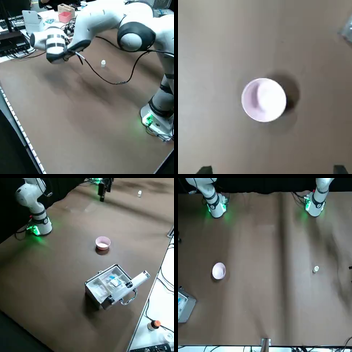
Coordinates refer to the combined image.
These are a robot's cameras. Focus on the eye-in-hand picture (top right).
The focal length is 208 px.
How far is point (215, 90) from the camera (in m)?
0.61
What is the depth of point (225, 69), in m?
0.60
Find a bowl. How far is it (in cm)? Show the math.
Location: (263, 100)
Opposite edges: (241, 100), (286, 100)
Apparent size = 286 − 241 = 45 px
Real size ≈ 12.2 cm
Distance from the camera = focal length × real size ÷ apparent size = 208 × 12.2 ÷ 45 = 56.4 cm
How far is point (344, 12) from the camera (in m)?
0.55
